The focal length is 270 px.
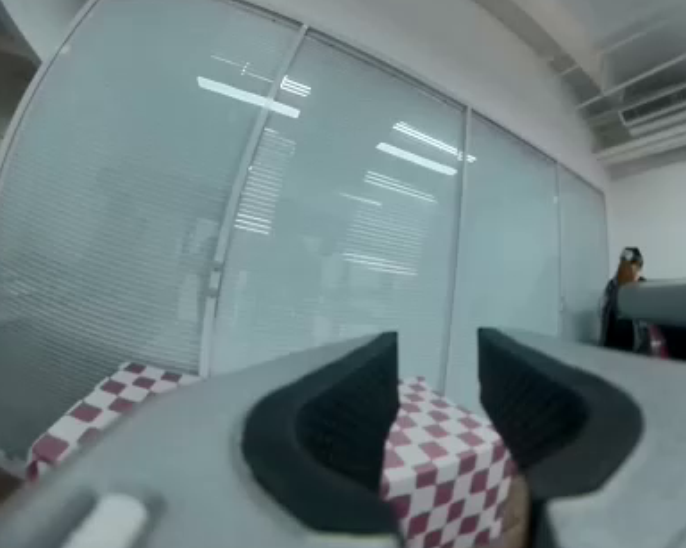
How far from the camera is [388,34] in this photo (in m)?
1.208

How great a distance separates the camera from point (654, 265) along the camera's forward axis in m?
1.736

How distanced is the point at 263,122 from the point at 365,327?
1036mm

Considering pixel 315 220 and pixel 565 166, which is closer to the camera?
pixel 315 220

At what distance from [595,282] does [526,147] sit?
5.546 feet

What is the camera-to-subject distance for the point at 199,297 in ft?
3.570

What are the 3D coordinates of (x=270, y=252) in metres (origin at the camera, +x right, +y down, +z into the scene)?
(-0.303, -0.082, 1.169)

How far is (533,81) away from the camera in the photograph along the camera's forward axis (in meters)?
1.628

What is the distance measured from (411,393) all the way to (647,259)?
10.154ft

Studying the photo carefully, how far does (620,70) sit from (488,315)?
2.965 meters

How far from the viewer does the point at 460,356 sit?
147.8cm

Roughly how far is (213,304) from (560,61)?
354.6cm

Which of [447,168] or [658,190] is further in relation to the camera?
[658,190]

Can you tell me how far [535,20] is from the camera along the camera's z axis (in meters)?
1.196

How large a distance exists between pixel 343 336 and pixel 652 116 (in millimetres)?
3527

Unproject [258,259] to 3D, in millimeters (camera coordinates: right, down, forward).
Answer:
(-350, -51, 1155)

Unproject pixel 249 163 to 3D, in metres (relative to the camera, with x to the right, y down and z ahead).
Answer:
(-0.413, -0.440, 1.094)

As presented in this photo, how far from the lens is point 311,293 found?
4.036 ft

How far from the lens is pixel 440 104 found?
4.500 ft

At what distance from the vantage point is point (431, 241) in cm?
139.3
